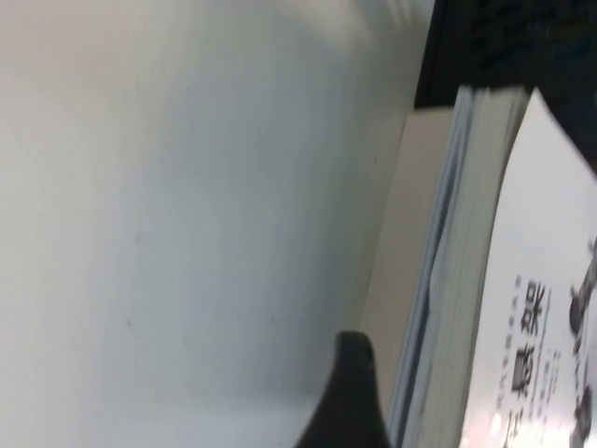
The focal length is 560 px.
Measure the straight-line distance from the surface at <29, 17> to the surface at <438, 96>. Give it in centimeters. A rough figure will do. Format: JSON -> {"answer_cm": 20}
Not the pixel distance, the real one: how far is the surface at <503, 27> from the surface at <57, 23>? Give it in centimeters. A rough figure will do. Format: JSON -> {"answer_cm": 22}
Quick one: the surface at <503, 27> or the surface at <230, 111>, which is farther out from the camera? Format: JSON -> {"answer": "surface at <503, 27>"}
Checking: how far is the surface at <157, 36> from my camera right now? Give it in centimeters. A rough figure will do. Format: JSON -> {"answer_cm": 20}
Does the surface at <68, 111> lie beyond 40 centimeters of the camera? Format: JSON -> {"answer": false}
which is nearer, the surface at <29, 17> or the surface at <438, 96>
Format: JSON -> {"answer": "surface at <29, 17>"}
